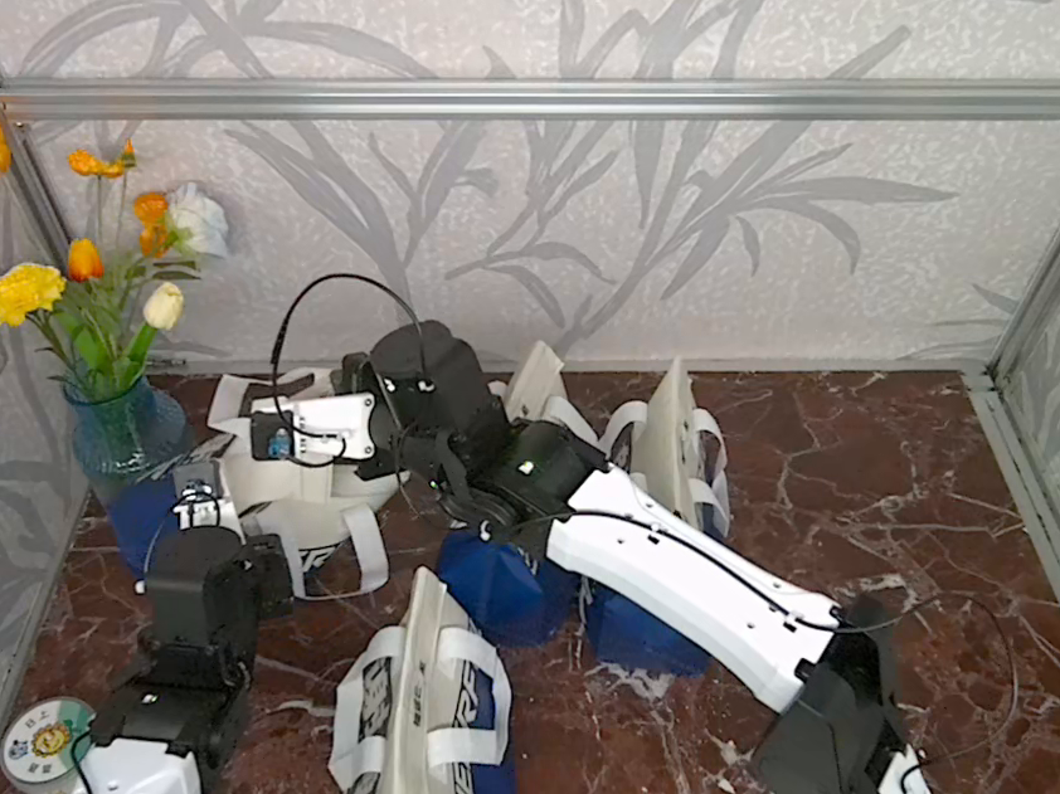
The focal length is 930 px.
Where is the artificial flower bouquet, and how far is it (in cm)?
(98, 316), 93.2 cm
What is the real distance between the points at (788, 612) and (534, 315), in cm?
72.6
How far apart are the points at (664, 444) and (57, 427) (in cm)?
74.9
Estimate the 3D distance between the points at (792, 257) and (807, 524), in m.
0.334
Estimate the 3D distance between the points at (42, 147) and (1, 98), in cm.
7.1
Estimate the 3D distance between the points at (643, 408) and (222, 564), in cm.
43.2
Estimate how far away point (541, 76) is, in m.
0.970
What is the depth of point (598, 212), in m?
1.094
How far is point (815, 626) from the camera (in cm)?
55.3
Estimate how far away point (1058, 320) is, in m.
1.162
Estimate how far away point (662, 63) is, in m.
0.960
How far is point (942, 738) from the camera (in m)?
0.912
